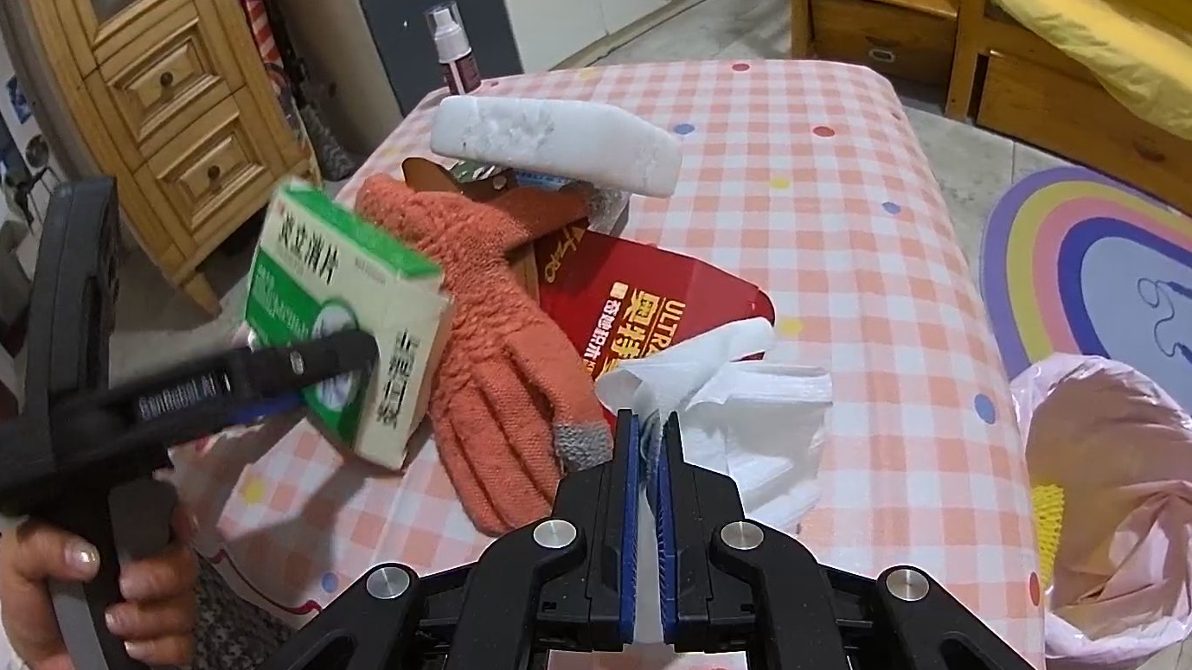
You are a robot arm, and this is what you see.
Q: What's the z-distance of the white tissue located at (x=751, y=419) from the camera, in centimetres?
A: about 13.2 cm
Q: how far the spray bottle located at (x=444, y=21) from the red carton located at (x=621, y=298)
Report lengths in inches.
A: about 15.0 in
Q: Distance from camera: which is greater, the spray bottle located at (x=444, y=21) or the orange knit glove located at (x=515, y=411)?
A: the spray bottle
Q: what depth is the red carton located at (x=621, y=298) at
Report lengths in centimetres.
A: about 21.6 cm
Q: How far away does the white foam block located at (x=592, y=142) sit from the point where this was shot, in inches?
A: about 7.7 in
